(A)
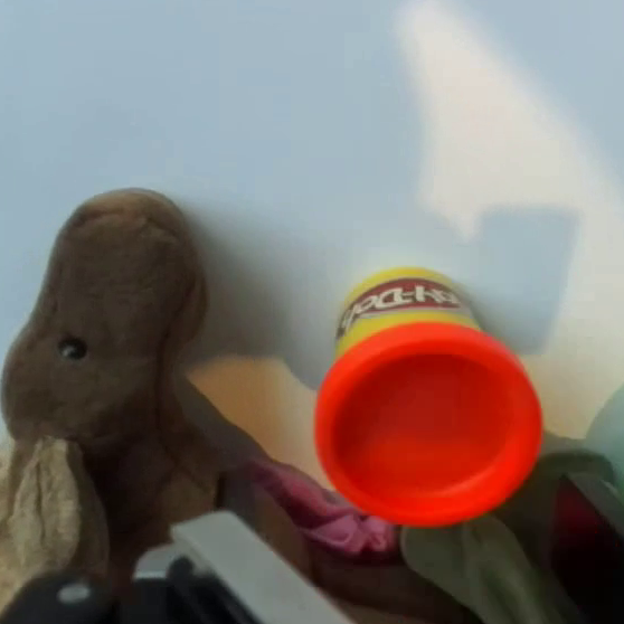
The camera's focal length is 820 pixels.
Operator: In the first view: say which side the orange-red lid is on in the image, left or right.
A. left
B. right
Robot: B
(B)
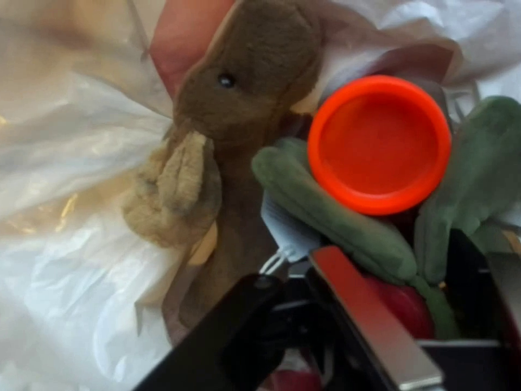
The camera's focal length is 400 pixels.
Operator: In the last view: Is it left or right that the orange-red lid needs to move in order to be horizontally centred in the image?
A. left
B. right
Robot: A
